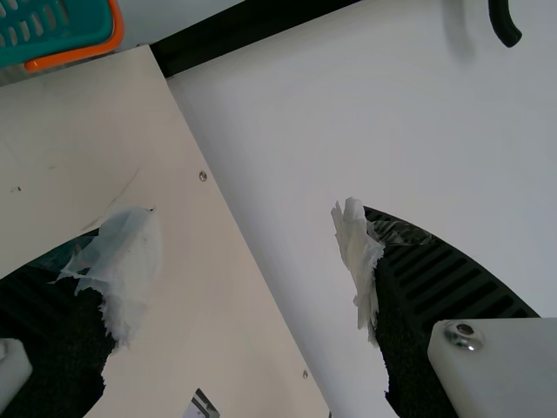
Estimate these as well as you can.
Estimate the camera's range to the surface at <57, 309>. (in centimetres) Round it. Around 8 centimetres.
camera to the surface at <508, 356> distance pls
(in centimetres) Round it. Depth: 6 centimetres.
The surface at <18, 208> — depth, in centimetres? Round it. Approximately 24 centimetres.
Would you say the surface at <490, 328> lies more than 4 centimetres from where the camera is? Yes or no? Yes.
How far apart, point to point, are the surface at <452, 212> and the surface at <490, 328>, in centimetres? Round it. About 39 centimetres, straight-line.
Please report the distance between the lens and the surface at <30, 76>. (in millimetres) Around 255 millimetres.
